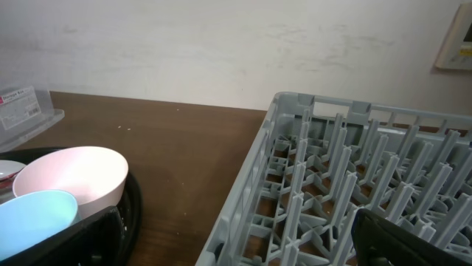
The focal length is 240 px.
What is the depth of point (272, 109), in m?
0.373
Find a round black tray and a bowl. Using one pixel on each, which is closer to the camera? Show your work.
Round black tray: at (130, 204), depth ~ 30.0 cm
Bowl: at (84, 171), depth ~ 34.2 cm
Comparison: 30.0 < 34.2
Answer: round black tray
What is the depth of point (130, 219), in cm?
28.7
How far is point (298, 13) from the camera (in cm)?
51.7
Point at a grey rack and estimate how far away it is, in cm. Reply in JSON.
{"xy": [330, 165], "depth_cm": 37.9}
